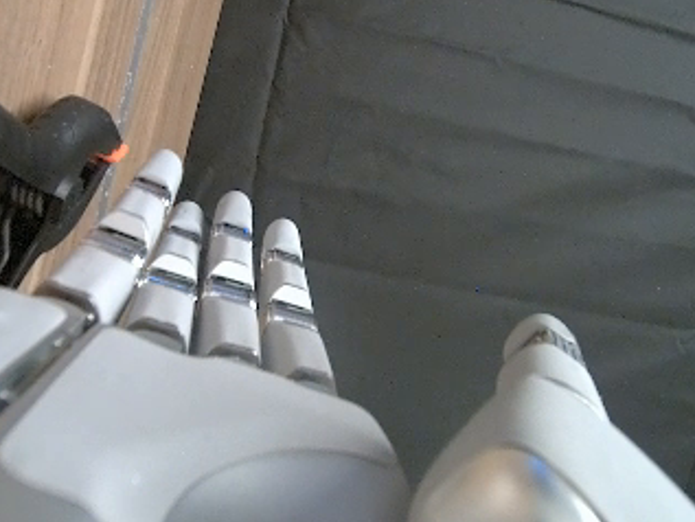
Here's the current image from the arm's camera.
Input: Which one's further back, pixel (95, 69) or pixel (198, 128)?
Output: pixel (198, 128)
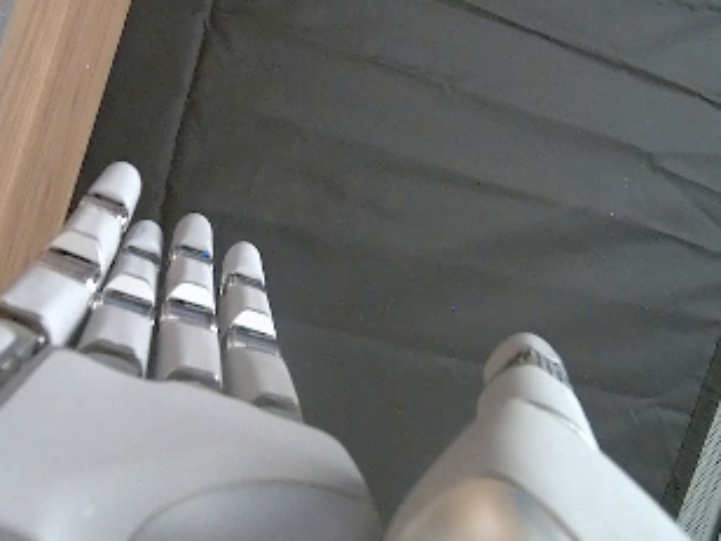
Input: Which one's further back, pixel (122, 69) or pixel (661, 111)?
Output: pixel (661, 111)
